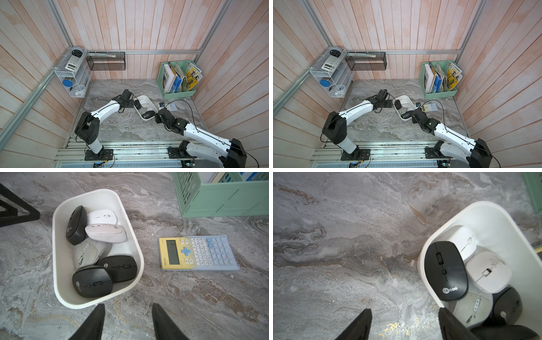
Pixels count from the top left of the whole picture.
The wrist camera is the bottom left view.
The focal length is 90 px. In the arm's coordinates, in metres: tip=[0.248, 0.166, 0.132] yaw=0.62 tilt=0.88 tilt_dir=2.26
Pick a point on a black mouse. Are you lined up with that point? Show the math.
Black mouse: pixel (92, 281)
Spot straight below the gripper: (134, 303)
Gap right in the picture ≈ -0.075 m
Gap up in the picture ≈ 0.035 m
Picture right, in the arm's axes = (cos(yaw), sin(yaw)) = (cos(0.62), sin(0.62)) = (0.814, 0.581)
Picture up, in the arm's axes = (-sin(yaw), cos(yaw)) = (-0.581, 0.814)
Move = gap right · picture right + gap up · picture up = -0.075 · (0.814, 0.581) + 0.035 · (-0.581, 0.814) = (-0.081, -0.015) m
Target = tip + move = (0.248, 0.166) + (-0.081, -0.015) = (0.167, 0.151) m
Distance to move = √((-0.081)² + (-0.015)²) = 0.082 m
Lined up (within 0.02 m)? 0.082 ≥ 0.02, so no
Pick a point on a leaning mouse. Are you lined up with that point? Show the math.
Leaning mouse: pixel (76, 230)
Spot straight below the gripper: (134, 303)
Gap right in the picture ≈ -0.131 m
Gap up in the picture ≈ 0.144 m
Picture right, in the arm's axes = (cos(yaw), sin(yaw)) = (cos(0.62), sin(0.62)) = (0.814, 0.581)
Picture up, in the arm's axes = (-sin(yaw), cos(yaw)) = (-0.581, 0.814)
Move = gap right · picture right + gap up · picture up = -0.131 · (0.814, 0.581) + 0.144 · (-0.581, 0.814) = (-0.190, 0.041) m
Target = tip + move = (0.248, 0.166) + (-0.190, 0.041) = (0.058, 0.207) m
Distance to move = √((-0.190)² + 0.041²) = 0.194 m
Lined up (within 0.02 m)? 0.194 ≥ 0.02, so no
